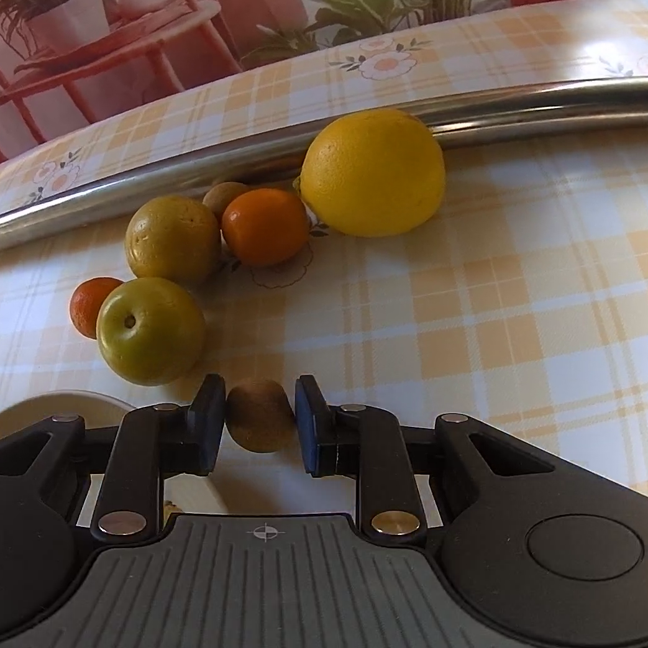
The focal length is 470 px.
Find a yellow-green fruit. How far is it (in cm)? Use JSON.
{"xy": [173, 239], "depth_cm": 20.3}
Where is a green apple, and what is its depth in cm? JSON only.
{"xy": [150, 329], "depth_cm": 18.0}
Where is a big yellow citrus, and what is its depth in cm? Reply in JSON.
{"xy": [375, 174], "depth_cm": 17.3}
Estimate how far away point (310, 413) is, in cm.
10.4
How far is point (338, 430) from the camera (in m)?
0.097
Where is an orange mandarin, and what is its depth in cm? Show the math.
Location: (266, 227)
Edges: (226, 242), (305, 211)
Size in the image = √((305 - 226)² + (242 - 211)²) = 85 px
Actual size ≈ 3.8 cm
Depth = focal length × actual size / size in the image = 470 × 3.8 / 85 = 21.0 cm
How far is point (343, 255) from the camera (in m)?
0.211
